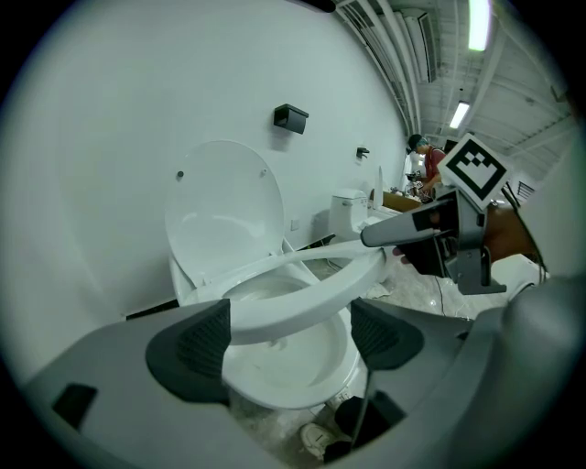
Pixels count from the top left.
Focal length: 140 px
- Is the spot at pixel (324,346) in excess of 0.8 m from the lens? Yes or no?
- no
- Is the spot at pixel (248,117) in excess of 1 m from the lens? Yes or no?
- no
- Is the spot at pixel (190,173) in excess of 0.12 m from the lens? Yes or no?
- yes
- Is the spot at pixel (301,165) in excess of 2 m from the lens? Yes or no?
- no
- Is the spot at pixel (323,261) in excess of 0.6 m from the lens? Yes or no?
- yes
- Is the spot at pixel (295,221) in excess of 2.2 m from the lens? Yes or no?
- no
